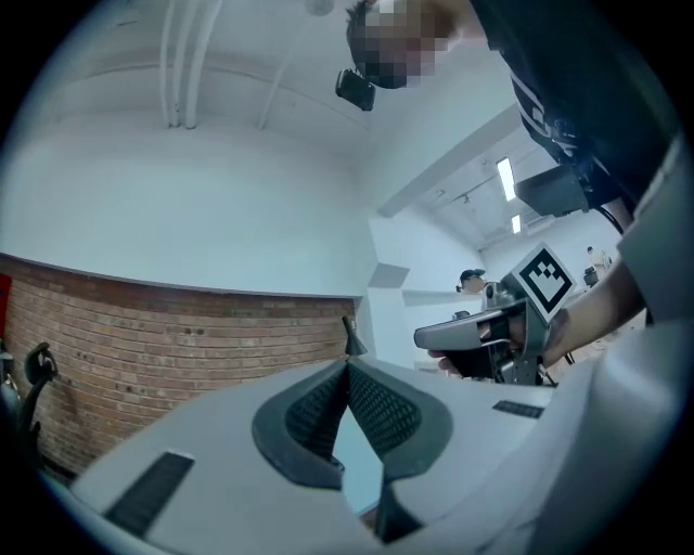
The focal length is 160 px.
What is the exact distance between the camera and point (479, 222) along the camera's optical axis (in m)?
3.406

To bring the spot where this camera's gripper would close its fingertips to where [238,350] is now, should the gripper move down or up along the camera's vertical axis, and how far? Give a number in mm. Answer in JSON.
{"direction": "down", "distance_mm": 390}

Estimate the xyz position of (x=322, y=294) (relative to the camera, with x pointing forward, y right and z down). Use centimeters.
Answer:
(106.8, -15.2, 14.7)

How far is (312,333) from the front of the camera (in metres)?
1.057

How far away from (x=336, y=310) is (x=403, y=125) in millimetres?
1694

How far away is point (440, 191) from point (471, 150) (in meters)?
1.963

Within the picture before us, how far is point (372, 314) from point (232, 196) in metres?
1.319

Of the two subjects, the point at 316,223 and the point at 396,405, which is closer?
the point at 396,405

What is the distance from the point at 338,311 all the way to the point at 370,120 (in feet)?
6.597

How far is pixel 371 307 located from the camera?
118.1 centimetres

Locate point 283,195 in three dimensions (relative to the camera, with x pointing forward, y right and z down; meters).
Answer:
(1.212, -0.503, -0.622)

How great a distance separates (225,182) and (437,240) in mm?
3062

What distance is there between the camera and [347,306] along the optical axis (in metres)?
1.300

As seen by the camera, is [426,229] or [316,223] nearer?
[316,223]

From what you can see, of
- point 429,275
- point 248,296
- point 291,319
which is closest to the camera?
point 248,296

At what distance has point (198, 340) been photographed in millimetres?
673

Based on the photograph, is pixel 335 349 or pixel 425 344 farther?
pixel 335 349

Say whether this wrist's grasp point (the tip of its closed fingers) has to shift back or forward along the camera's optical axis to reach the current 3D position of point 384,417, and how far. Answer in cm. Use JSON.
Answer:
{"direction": "back", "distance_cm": 4.3}

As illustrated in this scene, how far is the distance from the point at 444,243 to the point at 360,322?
2537 millimetres

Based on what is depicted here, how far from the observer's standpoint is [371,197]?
144.7 centimetres

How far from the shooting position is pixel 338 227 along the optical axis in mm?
1412

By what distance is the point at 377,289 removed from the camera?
4.221 ft

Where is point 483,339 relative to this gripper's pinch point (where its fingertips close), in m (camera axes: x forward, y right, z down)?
(0.011, 0.122, 0.011)

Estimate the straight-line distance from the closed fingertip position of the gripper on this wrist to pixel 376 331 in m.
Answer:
1.097

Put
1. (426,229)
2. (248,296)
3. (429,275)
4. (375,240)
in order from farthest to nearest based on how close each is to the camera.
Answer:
(426,229)
(429,275)
(375,240)
(248,296)

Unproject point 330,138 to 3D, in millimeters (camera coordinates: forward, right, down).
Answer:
(1543, -173, -1517)

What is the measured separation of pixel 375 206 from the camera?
1.391m
